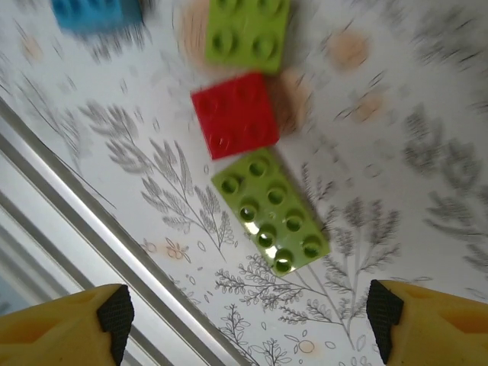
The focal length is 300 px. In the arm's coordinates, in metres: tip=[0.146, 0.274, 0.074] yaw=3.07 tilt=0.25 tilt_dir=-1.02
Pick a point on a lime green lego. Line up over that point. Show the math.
Lime green lego: pixel (255, 187)
Going straight down, the gripper lands at: (264, 227)
Offset right in the image ~ -0.004 m
Offset up in the image ~ 0.021 m
Image right, in the arm's axes = (cos(yaw), sin(yaw)) = (cos(3.07), sin(3.07)) = (-0.997, 0.072)
Image up, in the arm's axes = (-sin(yaw), cos(yaw)) = (-0.072, -0.997)
Move = offset right * image right + offset up * image up = -0.004 * (-0.997, 0.072) + 0.021 * (-0.072, -0.997) = (0.002, -0.021) m
New position = tip + move = (0.146, 0.274) + (0.002, -0.021) = (0.148, 0.253) m
Distance to move = sqrt(0.002**2 + (-0.021)**2) = 0.021 m
Lined up already (within 0.02 m)? 0.021 >= 0.02, so no
